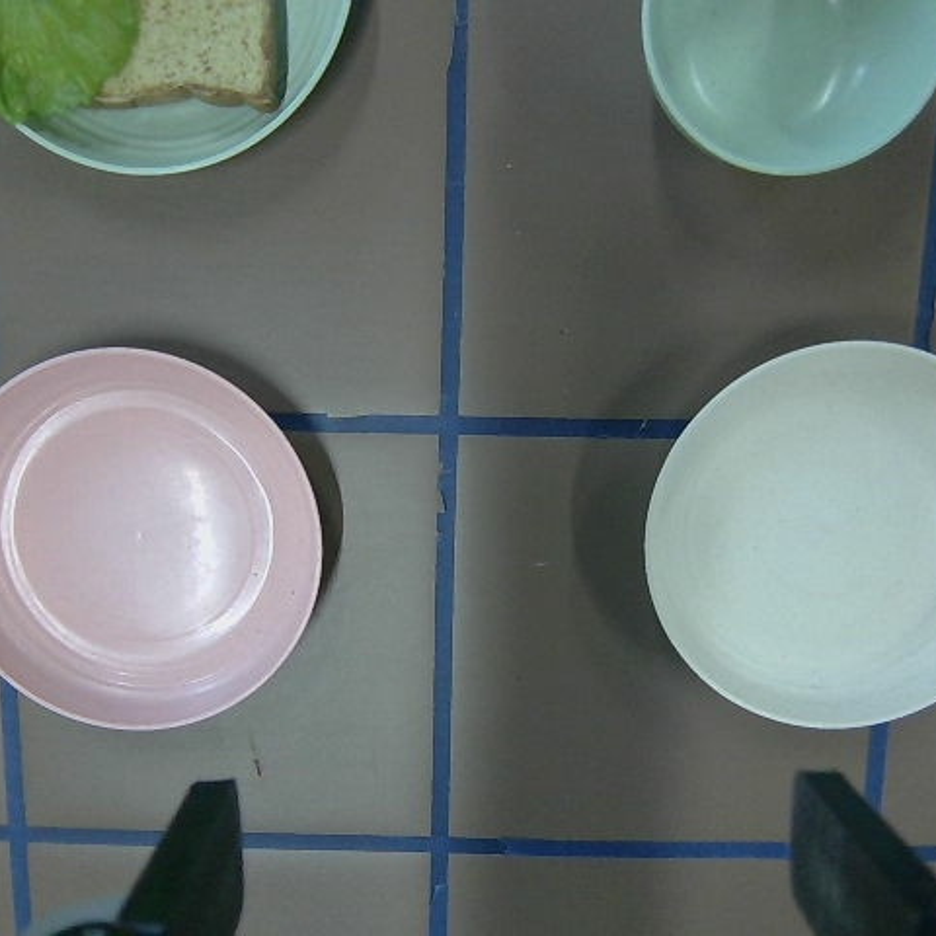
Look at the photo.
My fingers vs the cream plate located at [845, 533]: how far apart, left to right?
201 mm right

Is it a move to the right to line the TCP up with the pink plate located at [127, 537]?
no

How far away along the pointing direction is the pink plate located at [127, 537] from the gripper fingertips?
330 mm

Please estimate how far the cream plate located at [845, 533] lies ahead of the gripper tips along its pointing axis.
316 mm

